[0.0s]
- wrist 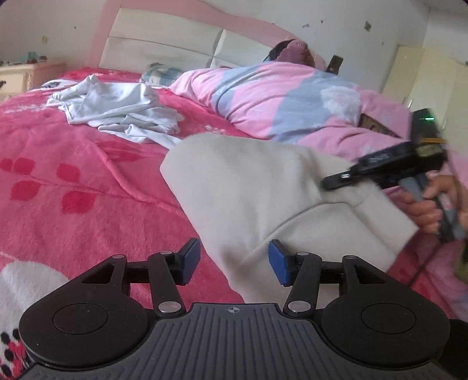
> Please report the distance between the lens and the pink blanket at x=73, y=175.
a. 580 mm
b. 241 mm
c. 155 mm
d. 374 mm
b
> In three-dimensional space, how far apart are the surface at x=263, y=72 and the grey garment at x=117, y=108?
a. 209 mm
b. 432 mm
b
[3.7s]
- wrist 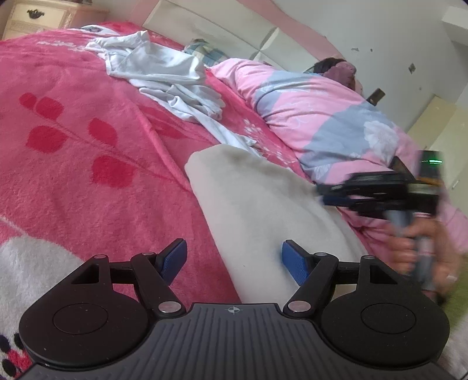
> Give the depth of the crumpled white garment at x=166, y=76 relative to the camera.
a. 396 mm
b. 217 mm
a
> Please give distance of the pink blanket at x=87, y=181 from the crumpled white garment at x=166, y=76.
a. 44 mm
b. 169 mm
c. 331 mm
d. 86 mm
c
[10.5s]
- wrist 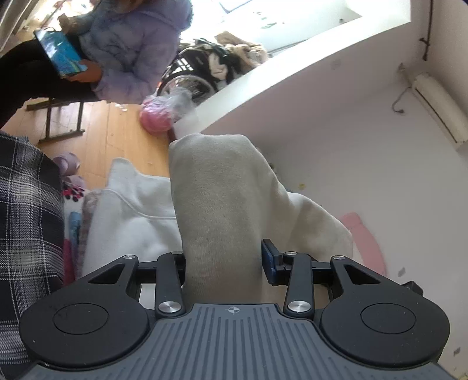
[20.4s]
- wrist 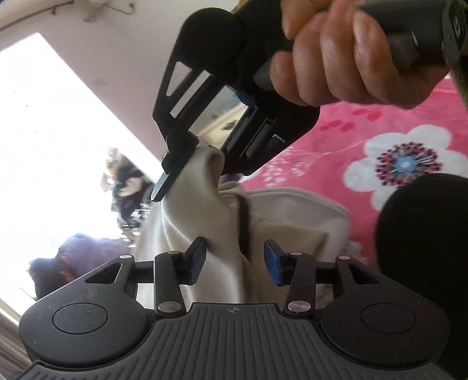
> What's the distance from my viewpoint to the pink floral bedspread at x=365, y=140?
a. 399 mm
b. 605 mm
a
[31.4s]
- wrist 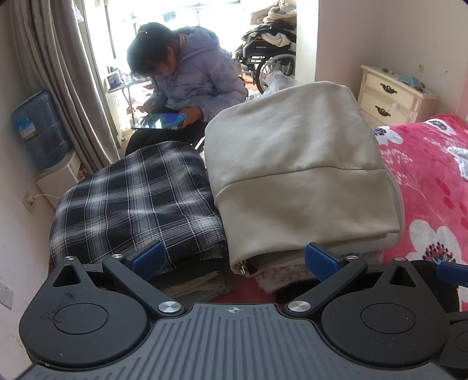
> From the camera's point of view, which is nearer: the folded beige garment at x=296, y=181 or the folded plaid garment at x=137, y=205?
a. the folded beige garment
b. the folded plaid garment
a
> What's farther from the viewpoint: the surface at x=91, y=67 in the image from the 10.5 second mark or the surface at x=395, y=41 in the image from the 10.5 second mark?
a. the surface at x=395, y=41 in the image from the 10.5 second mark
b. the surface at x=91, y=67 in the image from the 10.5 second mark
a
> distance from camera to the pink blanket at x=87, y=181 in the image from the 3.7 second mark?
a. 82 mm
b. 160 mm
b
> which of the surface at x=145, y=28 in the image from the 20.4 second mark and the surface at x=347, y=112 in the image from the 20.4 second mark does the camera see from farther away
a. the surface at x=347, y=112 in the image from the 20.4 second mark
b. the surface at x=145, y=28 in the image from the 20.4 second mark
b
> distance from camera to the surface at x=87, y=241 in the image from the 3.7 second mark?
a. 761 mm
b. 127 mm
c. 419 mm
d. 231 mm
b
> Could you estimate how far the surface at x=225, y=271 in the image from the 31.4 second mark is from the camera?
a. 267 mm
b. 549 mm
a
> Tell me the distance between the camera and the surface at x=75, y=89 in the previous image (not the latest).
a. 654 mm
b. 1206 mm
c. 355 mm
b
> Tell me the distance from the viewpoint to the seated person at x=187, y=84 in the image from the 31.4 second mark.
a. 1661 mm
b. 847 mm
b
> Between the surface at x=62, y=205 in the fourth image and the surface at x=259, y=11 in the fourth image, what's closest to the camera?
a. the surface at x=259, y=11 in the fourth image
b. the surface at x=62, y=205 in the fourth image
a
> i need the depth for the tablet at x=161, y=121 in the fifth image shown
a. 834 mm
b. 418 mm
a
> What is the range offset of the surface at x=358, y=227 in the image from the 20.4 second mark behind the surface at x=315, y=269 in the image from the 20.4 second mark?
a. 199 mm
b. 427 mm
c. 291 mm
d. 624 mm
a
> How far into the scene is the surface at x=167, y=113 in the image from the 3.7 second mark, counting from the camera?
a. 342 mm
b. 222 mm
a
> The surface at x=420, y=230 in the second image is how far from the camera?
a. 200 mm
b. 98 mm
a
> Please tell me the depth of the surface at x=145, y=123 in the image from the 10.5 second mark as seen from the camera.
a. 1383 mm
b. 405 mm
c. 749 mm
a
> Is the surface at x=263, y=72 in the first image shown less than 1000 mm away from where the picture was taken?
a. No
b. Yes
b
